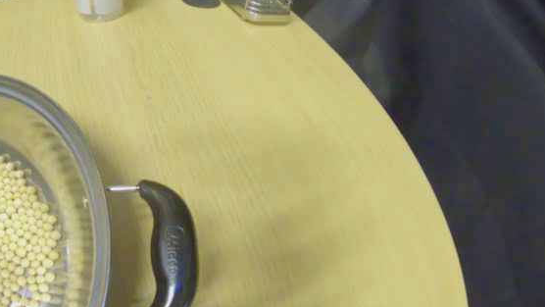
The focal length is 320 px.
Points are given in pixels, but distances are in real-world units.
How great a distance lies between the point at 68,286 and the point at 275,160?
0.673ft

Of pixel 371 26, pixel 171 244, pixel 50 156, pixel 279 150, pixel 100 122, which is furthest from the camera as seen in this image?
pixel 371 26

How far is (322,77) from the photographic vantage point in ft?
1.286

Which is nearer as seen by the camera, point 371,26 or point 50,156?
point 50,156

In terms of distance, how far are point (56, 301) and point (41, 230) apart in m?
0.058

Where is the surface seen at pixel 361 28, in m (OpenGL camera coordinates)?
(0.307, 0.417, -0.863)

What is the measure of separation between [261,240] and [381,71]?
2.660 feet

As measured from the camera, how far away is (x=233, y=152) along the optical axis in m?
0.272

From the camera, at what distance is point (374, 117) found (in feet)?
1.265

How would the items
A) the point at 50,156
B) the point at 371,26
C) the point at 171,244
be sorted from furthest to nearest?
the point at 371,26
the point at 50,156
the point at 171,244

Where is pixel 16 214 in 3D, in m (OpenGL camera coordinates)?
(-0.175, -0.045, -0.160)

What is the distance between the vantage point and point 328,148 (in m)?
0.319

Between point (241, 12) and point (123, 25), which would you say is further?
point (241, 12)

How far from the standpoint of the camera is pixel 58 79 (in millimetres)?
255

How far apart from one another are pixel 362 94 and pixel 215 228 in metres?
0.289

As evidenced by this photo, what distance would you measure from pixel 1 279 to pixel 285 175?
0.246m

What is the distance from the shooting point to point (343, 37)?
86.7 centimetres

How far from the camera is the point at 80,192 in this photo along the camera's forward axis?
0.153 metres

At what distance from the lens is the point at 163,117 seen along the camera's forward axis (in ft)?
0.880

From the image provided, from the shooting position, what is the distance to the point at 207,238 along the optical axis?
21.7 centimetres

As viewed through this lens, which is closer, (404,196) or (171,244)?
(171,244)

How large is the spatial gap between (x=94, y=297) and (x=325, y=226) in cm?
19.7

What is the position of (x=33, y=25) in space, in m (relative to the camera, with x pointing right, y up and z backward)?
(-0.287, 0.218, -0.301)
